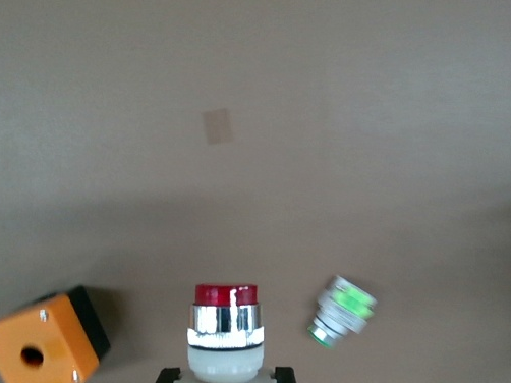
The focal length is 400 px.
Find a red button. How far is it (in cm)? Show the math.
Pixel: (210, 294)
Endpoints: (195, 295), (257, 295)
Span in pixels = 257 - 195 = 62 px
Real span ≈ 2.3 cm
Depth = focal length · real span / span in pixels = 400 · 2.3 / 62 = 14.8 cm
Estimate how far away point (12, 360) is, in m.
0.35
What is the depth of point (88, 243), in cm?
38.9
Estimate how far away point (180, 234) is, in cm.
38.4
